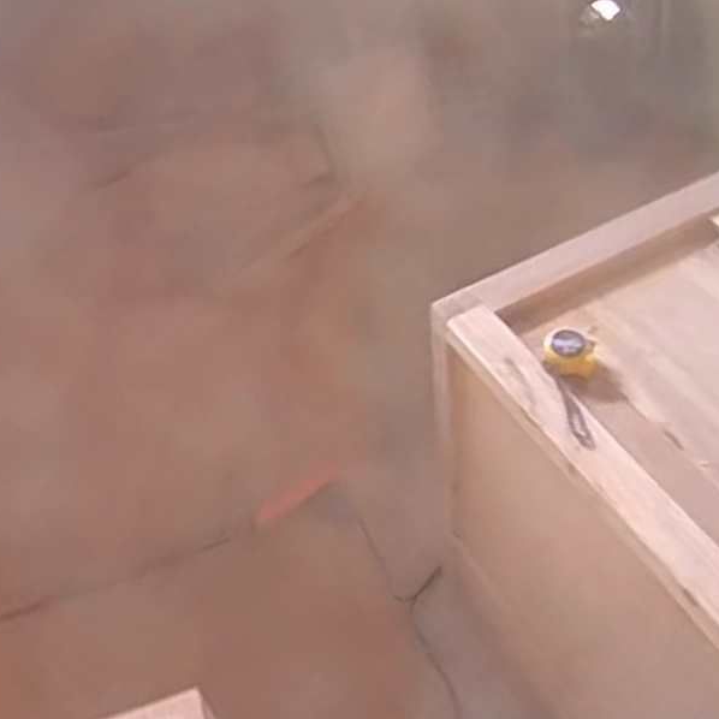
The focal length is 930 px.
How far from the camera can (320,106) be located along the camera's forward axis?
239.8 cm

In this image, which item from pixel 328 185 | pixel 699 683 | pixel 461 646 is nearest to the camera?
pixel 699 683

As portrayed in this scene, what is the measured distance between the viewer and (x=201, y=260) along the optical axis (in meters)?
2.38

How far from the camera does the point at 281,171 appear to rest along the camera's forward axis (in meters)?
2.41

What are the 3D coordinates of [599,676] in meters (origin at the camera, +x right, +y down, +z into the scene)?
(0.318, 0.420, 1.197)

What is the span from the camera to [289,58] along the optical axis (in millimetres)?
2306

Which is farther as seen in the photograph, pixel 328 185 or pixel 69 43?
pixel 328 185

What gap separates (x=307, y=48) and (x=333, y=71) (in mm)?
91

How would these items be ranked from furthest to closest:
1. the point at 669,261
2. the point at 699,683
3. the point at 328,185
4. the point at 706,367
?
the point at 328,185, the point at 669,261, the point at 706,367, the point at 699,683

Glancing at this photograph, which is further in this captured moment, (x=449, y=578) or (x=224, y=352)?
(x=224, y=352)

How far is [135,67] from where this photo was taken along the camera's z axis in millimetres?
2321

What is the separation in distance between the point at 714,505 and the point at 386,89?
1704mm

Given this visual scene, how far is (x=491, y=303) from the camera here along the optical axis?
1196mm

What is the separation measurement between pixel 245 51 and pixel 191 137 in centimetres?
27.7

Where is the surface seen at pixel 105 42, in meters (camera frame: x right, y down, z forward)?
(-0.607, -0.755, 2.282)

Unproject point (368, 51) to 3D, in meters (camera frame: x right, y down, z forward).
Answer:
(0.023, -0.759, 2.328)

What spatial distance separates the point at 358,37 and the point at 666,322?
142.5cm

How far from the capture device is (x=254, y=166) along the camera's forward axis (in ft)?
7.75

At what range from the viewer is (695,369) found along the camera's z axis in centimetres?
109.5

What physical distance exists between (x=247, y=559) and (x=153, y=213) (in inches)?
34.49

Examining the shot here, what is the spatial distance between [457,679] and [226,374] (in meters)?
1.12

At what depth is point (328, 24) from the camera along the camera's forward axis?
2319 mm

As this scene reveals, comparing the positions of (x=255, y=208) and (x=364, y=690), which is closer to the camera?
(x=364, y=690)
